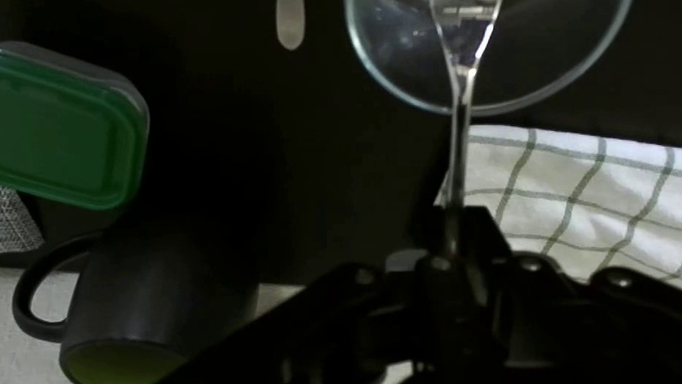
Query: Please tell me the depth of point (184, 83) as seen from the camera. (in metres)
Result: The camera is 0.289 m from point (184, 83).
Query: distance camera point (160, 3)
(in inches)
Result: About 10.1 in from the camera.
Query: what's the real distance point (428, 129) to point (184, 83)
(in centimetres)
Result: That's roughly 13.5 cm.
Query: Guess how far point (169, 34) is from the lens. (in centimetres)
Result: Close to 26.8 cm.
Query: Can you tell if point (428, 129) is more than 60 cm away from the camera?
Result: no
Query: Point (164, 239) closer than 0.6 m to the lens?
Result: yes
